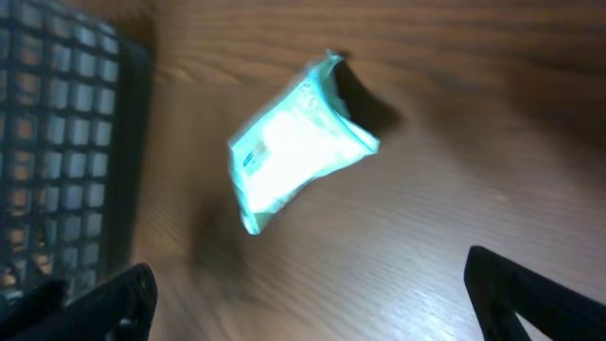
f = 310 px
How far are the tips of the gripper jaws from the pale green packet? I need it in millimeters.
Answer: 117 millimetres
